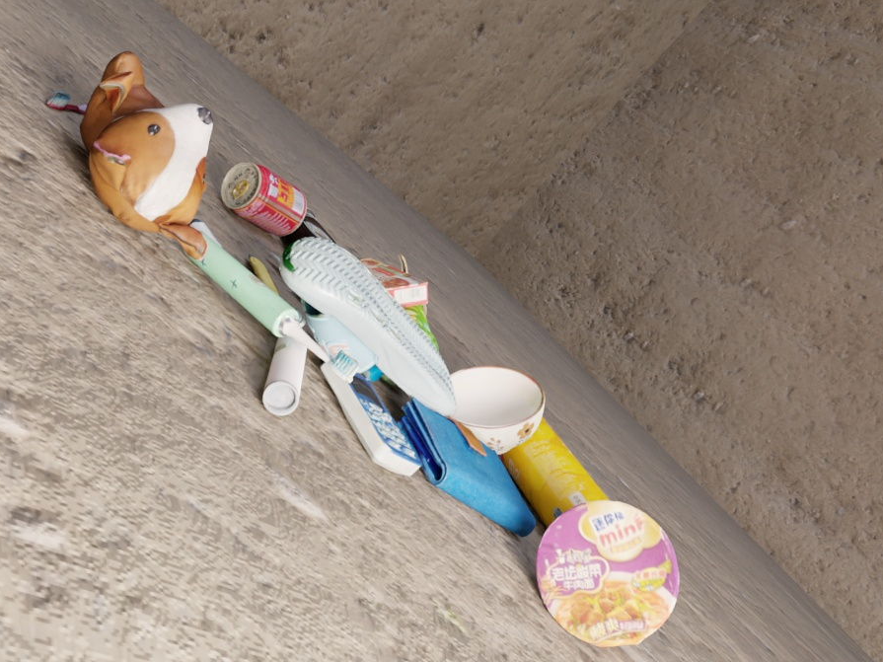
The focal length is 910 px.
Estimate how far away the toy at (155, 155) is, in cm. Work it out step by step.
Edge pixels: (120, 53), (201, 258)
Physical size parallel to the image plane ~ 18.8 cm
Apparent size = sqrt((201 - 120)**2 + (258 - 53)**2) = 220 px
Depth = focal length * physical size / apparent size = 910 * 18.8 / 220 = 77.8 cm
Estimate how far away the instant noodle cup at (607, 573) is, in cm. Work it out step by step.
Edge pixels: (607, 499), (607, 646)
Physical size parallel to the image plane ~ 12.2 cm
Apparent size = 646 - 499 = 147 px
Depth = focal length * physical size / apparent size = 910 * 12.2 / 147 = 75.5 cm
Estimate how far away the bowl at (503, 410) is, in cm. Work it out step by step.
Edge pixels: (451, 416), (543, 416)
Physical size parallel to the image plane ~ 9.9 cm
Apparent size = 543 - 451 = 92 px
Depth = focal length * physical size / apparent size = 910 * 9.9 / 92 = 97.9 cm
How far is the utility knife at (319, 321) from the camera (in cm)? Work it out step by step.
Edge pixels: (282, 253), (378, 380)
Physical size parallel to the image plane ~ 16.8 cm
Apparent size = sqrt((378 - 282)**2 + (380 - 253)**2) = 159 px
Depth = focal length * physical size / apparent size = 910 * 16.8 / 159 = 96.2 cm
